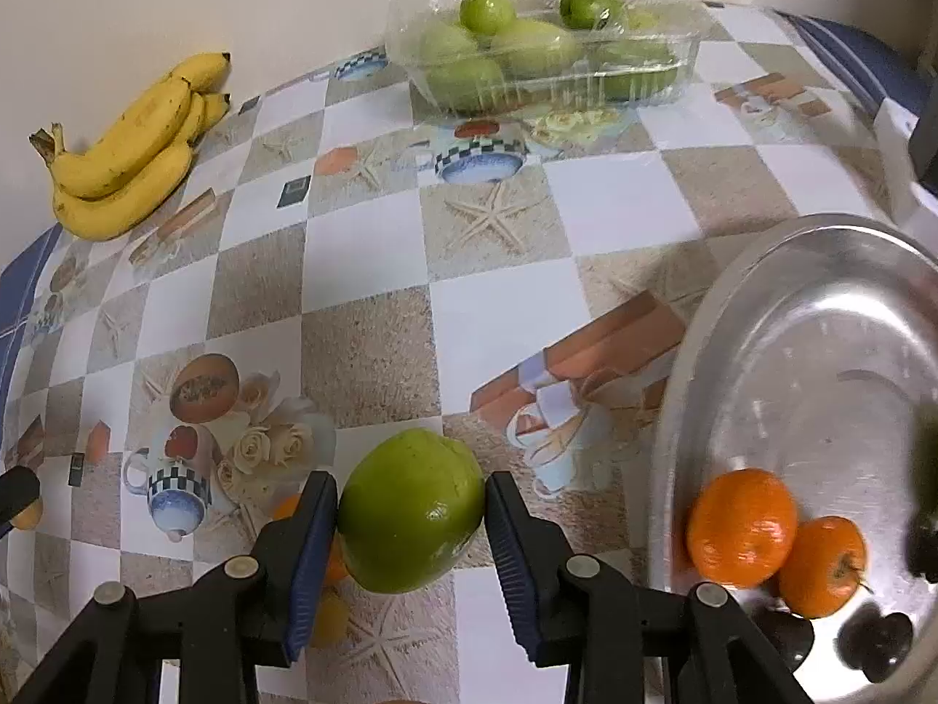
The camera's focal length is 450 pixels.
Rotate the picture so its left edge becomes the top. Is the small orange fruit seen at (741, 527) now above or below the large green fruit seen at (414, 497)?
below

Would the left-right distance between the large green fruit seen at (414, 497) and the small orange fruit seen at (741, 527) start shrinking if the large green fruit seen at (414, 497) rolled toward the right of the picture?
yes

